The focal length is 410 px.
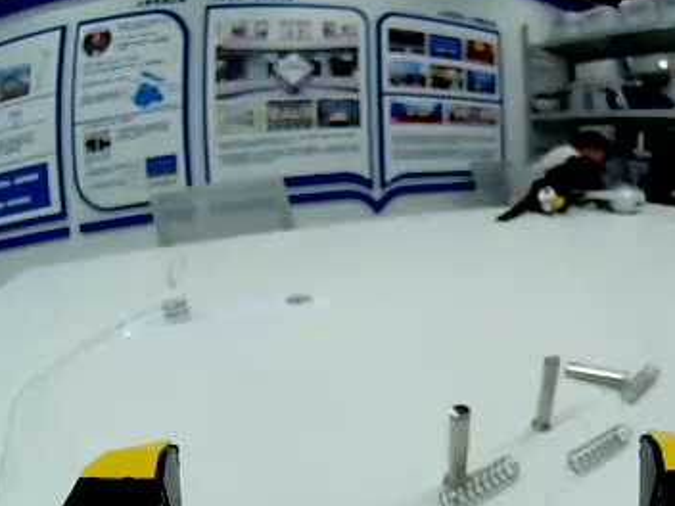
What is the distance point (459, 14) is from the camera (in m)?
2.34

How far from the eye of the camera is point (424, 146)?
8.091 ft

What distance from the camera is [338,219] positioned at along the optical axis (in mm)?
2403

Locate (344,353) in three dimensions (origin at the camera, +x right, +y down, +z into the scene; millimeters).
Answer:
(5, 101, 402)

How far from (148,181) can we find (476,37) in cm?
227.9

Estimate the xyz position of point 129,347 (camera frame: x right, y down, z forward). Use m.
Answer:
(-0.256, 0.111, 0.438)

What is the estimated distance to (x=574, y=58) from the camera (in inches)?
100.35

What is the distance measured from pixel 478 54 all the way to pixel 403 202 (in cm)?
118.5

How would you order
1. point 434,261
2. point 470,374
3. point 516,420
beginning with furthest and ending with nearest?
point 434,261 > point 470,374 > point 516,420

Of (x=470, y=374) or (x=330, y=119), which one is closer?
(x=470, y=374)

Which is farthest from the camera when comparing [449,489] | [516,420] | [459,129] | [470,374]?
[459,129]

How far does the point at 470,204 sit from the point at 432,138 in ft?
1.77

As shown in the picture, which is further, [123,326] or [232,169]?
[232,169]

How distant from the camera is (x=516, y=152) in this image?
2.70 meters

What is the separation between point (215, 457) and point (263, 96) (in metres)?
2.13

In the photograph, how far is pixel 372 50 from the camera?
223.1cm

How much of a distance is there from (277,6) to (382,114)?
918 mm

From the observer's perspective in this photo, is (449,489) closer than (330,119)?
Yes

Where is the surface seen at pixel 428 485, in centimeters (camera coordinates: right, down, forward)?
(5.1, 14.3, 21.5)

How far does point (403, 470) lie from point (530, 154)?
3004 mm

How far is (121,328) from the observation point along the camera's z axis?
0.49 metres

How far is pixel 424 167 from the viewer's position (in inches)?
98.34

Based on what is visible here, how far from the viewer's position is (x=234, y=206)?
1.18 meters
